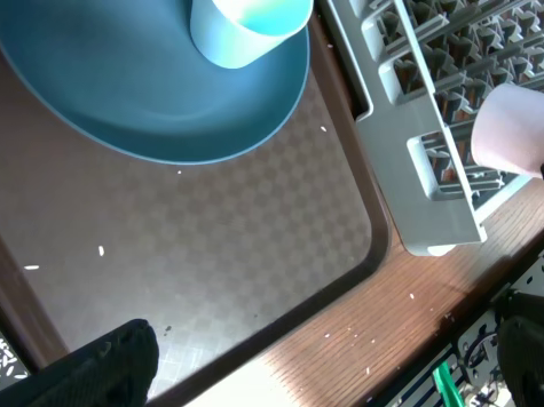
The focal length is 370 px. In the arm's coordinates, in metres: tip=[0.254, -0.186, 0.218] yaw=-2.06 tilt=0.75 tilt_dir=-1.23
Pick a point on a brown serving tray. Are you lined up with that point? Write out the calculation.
Brown serving tray: pixel (236, 240)
Spot straight below the gripper: (168, 266)
Offset right in the picture ≈ 0.052 m
Offset up in the picture ≈ 0.020 m
Picture right, in the arm's axes = (cos(yaw), sin(yaw)) = (cos(-2.06), sin(-2.06)) = (-0.470, -0.883)
Picture up, in the arm's axes = (-sin(yaw), cos(yaw)) = (0.883, -0.470)
Move = offset right · picture right + offset up · picture up = 0.052 · (-0.470, -0.883) + 0.020 · (0.883, -0.470) = (-0.007, -0.055) m
Goal = tip + move = (0.254, -0.186) + (-0.007, -0.055) = (0.247, -0.241) m
Length of the move = √((-0.007)² + (-0.055)²) = 0.055 m
Lined up (within 0.02 m)? 0.055 ≥ 0.02, so no
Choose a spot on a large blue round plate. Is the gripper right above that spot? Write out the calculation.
Large blue round plate: pixel (104, 56)
Spot straight below the gripper: (168, 266)
Offset right in the picture ≈ -0.050 m
Offset up in the picture ≈ 0.152 m
Picture right, in the arm's axes = (cos(yaw), sin(yaw)) = (cos(-2.06), sin(-2.06)) = (-0.470, -0.883)
Picture up, in the arm's axes = (-sin(yaw), cos(yaw)) = (0.883, -0.470)
Move = offset right · picture right + offset up · picture up = -0.050 · (-0.470, -0.883) + 0.152 · (0.883, -0.470) = (0.158, -0.027) m
Goal = tip + move = (0.254, -0.186) + (0.158, -0.027) = (0.412, -0.213) m
Length of the move = √(0.158² + (-0.027)²) = 0.160 m
Lined up (within 0.02 m)? 0.160 ≥ 0.02, so no
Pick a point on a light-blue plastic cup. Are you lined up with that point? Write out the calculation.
Light-blue plastic cup: pixel (238, 28)
Spot straight below the gripper: (168, 266)
Offset right in the picture ≈ 0.019 m
Offset up in the picture ≈ 0.153 m
Picture right, in the arm's axes = (cos(yaw), sin(yaw)) = (cos(-2.06), sin(-2.06)) = (-0.470, -0.883)
Picture up, in the arm's axes = (-sin(yaw), cos(yaw)) = (0.883, -0.470)
Move = offset right · picture right + offset up · picture up = 0.019 · (-0.470, -0.883) + 0.153 · (0.883, -0.470) = (0.126, -0.089) m
Goal = tip + move = (0.254, -0.186) + (0.126, -0.089) = (0.380, -0.275) m
Length of the move = √(0.126² + (-0.089)²) = 0.154 m
Lined up (within 0.02 m)? 0.154 ≥ 0.02, so no
